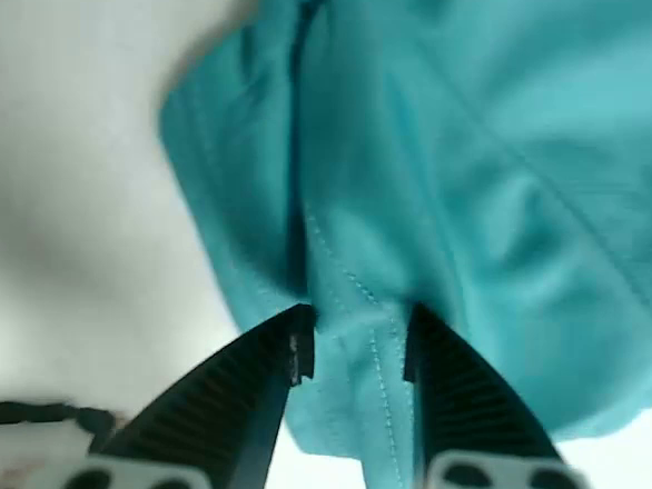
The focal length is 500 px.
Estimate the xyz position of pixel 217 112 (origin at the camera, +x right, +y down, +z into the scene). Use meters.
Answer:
(-0.025, -0.031, 0.119)

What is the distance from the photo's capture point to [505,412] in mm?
89

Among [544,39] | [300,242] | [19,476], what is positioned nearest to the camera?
[544,39]

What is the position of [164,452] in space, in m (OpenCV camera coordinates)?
(-0.026, 0.034, 0.082)

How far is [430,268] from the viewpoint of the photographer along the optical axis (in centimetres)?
12.8

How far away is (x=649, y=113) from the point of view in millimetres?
113

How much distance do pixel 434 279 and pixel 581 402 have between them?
0.057 metres

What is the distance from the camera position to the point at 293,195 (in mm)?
125

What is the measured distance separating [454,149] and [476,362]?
5.0 centimetres

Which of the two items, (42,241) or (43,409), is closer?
(42,241)

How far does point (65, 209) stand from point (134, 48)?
4.7 cm

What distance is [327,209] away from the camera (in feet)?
0.406

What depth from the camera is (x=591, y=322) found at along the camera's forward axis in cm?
13.3

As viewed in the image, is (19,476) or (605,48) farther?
(19,476)

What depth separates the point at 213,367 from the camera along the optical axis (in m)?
0.105

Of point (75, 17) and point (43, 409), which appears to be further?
point (43, 409)

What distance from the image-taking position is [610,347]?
0.134 meters

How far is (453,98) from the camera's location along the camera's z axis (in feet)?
0.376

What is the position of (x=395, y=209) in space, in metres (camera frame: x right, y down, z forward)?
(0.017, -0.009, 0.122)

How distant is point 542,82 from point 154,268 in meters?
0.108

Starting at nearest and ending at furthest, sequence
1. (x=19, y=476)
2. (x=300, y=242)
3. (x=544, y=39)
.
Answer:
1. (x=544, y=39)
2. (x=300, y=242)
3. (x=19, y=476)

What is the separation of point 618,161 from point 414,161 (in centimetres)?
4.9

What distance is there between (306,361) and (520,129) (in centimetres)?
7.7
